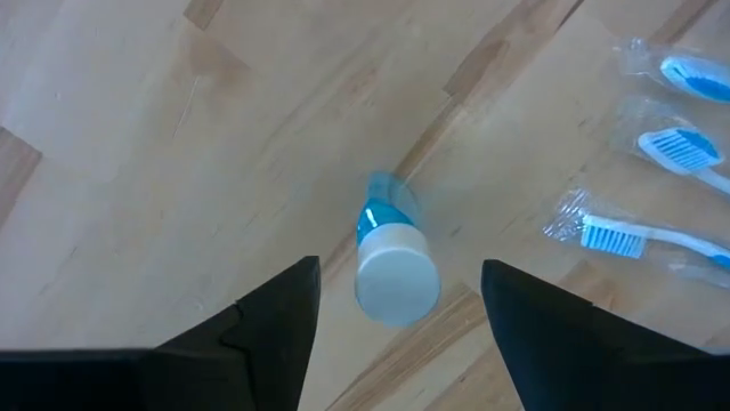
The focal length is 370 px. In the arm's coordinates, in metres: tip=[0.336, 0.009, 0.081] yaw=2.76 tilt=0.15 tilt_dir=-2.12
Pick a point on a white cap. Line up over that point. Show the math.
White cap: at (390, 265)
Where the gripper would land: (402, 274)
Offset right in the picture ≈ -0.004 m
Offset up in the picture ≈ 0.008 m
Picture right, in the arm's axes = (cos(yaw), sin(yaw)) = (cos(2.76), sin(2.76)) = (-0.928, 0.372)
Picture up, in the arm's axes = (-sin(yaw), cos(yaw)) = (-0.372, -0.928)
Move = offset right × picture right + offset up × picture up = -0.004 × (-0.928, 0.372) + 0.008 × (-0.372, -0.928) = (0.001, -0.009) m
Goal = tip + move = (0.336, 0.009) + (0.001, -0.009) = (0.337, 0.000) m
Distance to move = √(0.001² + (-0.009)²) = 0.009 m
Lined up before the move (within 0.02 m)? 0.009 < 0.02, so yes
